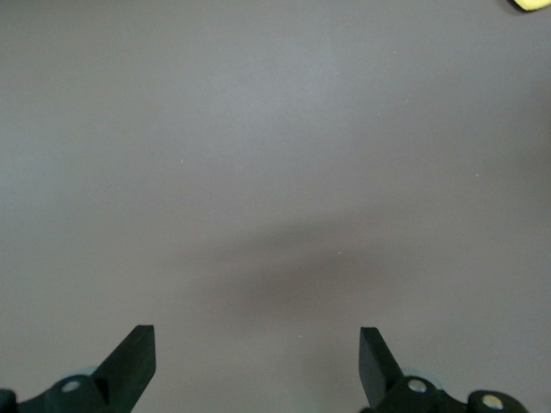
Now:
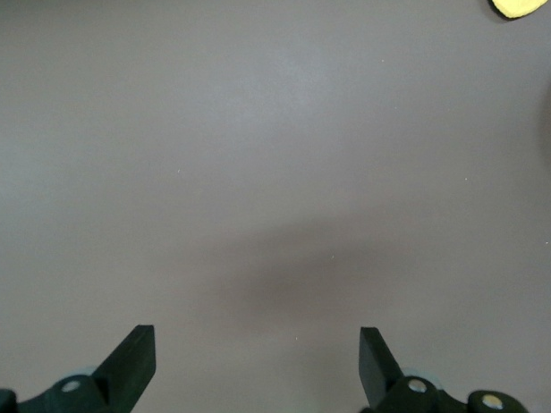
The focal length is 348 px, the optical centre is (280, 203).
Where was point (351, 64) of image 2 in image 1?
[362, 55]
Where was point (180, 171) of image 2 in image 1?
[183, 161]
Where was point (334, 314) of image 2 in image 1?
[339, 311]
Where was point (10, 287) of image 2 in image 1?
[5, 279]
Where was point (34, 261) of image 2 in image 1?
[30, 252]
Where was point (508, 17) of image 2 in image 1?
[524, 9]
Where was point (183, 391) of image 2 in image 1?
[182, 389]
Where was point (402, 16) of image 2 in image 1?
[416, 6]
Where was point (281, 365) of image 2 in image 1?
[283, 363]
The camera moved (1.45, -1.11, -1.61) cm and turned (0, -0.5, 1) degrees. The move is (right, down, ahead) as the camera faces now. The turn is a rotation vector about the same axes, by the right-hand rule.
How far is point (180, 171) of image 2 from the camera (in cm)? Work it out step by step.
Match in image 1: (183, 161)
Lens distortion: small
With the camera's turn undone = (183, 161) rotated by (0, 0.5, -1) degrees = (186, 163)
Disparity in y = 163 - 171 = -8 px, too small to triangulate
Depth by eye ≈ 57.4 cm
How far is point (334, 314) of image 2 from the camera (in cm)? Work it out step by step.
Match in image 1: (339, 311)
Lens distortion: small
With the camera's turn undone = (339, 311) rotated by (0, 0.5, -1) degrees = (344, 310)
Disparity in x = 344 - 334 = 10 px
Pixels from centre = 344 - 280 = 64 px
Depth = (focal length · move right - pixels from centre · move ahead) / disparity = (348 · 1.45 - 64 · (-1.61)) / 10 = (504.6 - (-103.04)) / 10 = 607.64 / 10 = 60.8 cm
